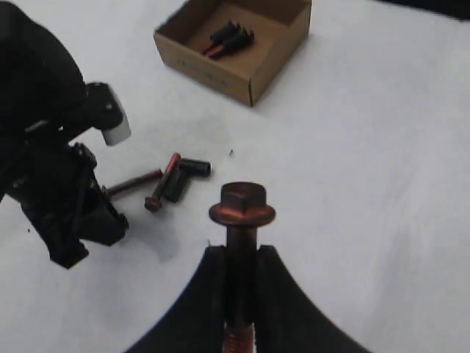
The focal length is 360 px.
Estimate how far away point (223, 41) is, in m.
0.497
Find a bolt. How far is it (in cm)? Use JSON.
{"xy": [154, 205], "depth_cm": 39.0}
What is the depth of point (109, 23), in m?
0.555
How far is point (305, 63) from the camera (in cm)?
49.0
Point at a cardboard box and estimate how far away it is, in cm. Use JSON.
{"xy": [242, 75], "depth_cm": 42.2}
